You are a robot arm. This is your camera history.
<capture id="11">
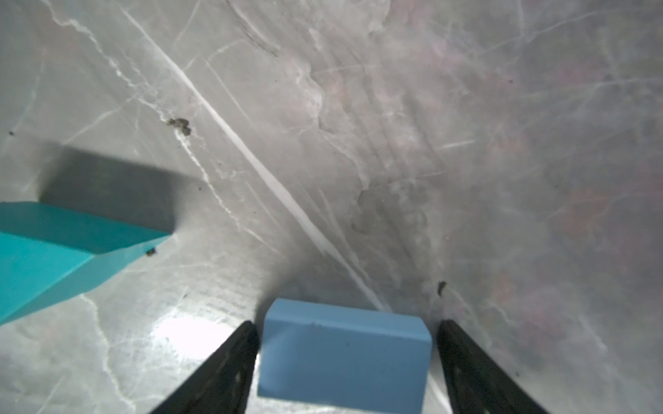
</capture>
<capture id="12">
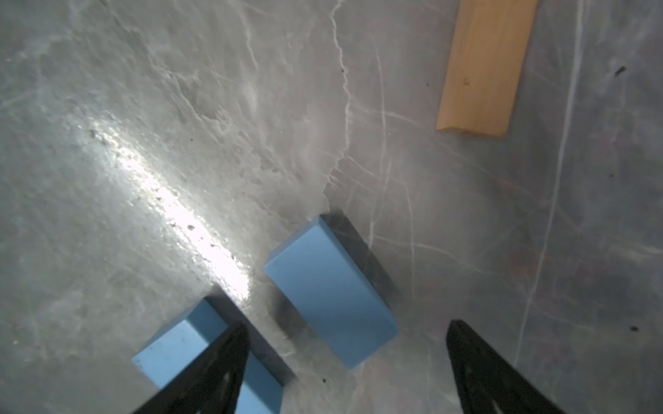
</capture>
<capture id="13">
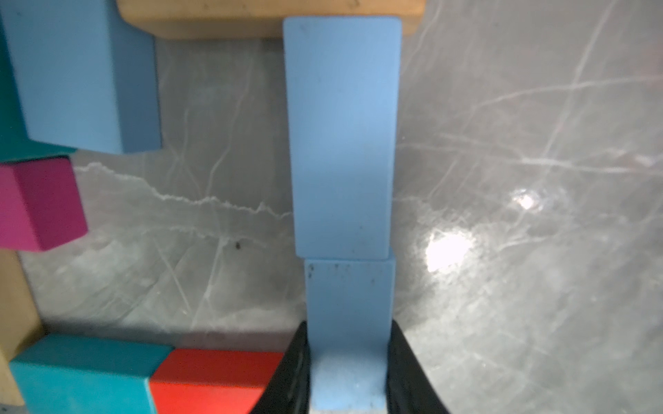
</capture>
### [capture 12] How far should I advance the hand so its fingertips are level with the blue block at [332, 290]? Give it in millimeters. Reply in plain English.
9 mm along the approach axis.

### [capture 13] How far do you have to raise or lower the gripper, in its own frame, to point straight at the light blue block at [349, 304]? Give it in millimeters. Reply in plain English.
Should be 26 mm up.

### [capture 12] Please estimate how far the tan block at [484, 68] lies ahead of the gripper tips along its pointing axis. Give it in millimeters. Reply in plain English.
43 mm from the fingertips.

